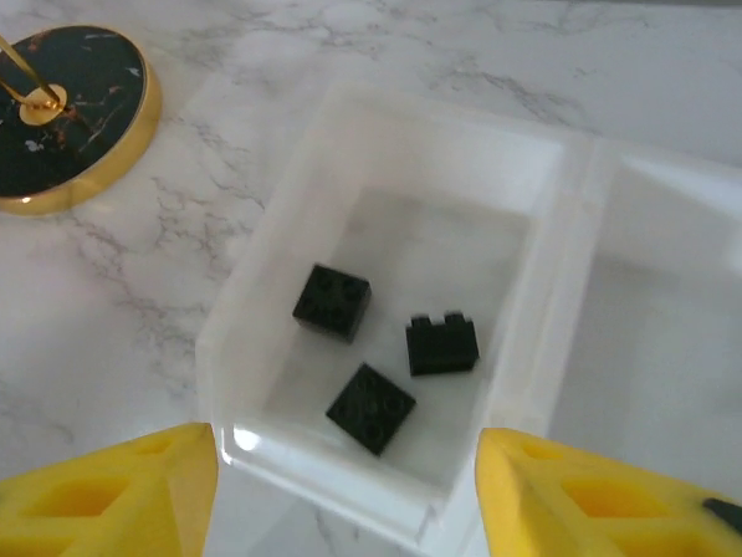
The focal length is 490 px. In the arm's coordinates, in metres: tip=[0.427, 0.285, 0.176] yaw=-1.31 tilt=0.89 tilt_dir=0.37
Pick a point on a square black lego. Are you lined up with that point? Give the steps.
Square black lego: at (371, 408)
Going straight down, the gripper lands at: (387, 476)
Offset right in the picture ≈ -0.008 m
Offset up in the picture ≈ 0.030 m
Picture right, in the arm's axes = (cos(yaw), sin(yaw)) = (cos(-1.31), sin(-1.31)) = (0.258, -0.966)
Picture up, in the arm's axes = (-sin(yaw), cos(yaw)) = (0.966, 0.258)
Move = offset right * picture right + offset up * picture up = -0.008 * (0.258, -0.966) + 0.030 * (0.966, 0.258) = (0.027, 0.015) m
Target = tip + move = (0.427, 0.285) + (0.027, 0.015) = (0.454, 0.300) m
Length of the move = sqrt(0.027^2 + 0.015^2) = 0.031 m
Lined up (within 0.02 m)? 0.031 >= 0.02, so no
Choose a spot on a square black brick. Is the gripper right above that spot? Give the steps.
Square black brick: at (441, 348)
Going straight down, the gripper lands at: (387, 476)
Offset right in the picture ≈ 0.026 m
Offset up in the picture ≈ 0.053 m
Picture right, in the arm's axes = (cos(yaw), sin(yaw)) = (cos(-1.31), sin(-1.31)) = (0.258, -0.966)
Picture up, in the arm's axes = (-sin(yaw), cos(yaw)) = (0.966, 0.258)
Move = offset right * picture right + offset up * picture up = 0.026 * (0.258, -0.966) + 0.053 * (0.966, 0.258) = (0.058, -0.011) m
Target = tip + move = (0.427, 0.285) + (0.058, -0.011) = (0.485, 0.274) m
Length of the move = sqrt(0.058^2 + (-0.011)^2) = 0.059 m
Lined up (within 0.02 m)? 0.059 >= 0.02, so no
